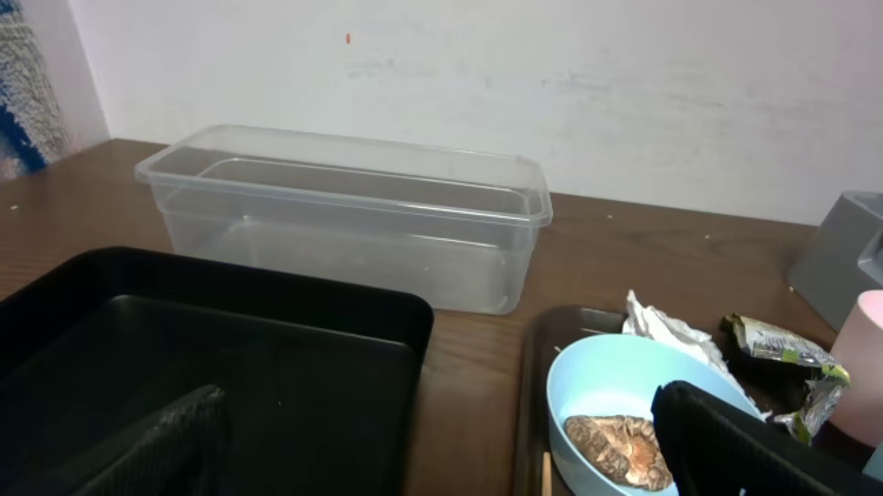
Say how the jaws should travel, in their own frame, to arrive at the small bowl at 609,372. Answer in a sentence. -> Move 109 mm to the right, 132 mm down and 159 mm forward.
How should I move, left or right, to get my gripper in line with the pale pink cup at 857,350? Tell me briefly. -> From what I can see, right.
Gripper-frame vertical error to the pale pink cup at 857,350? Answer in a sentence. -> It's 106 mm down.
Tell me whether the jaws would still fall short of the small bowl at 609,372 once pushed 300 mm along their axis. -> No.
